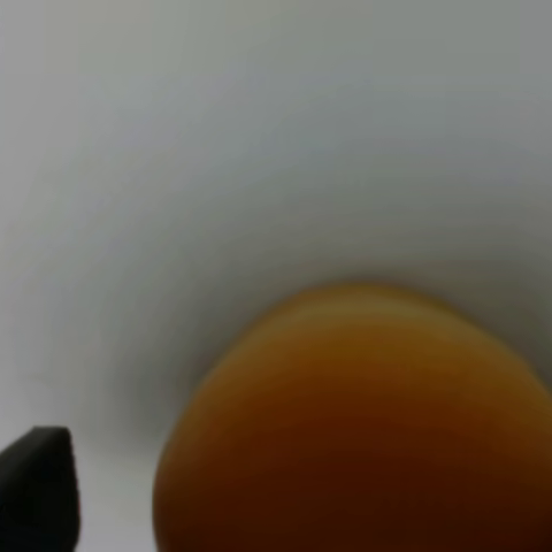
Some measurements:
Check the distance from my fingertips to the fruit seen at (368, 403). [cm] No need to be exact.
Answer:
about 3 cm
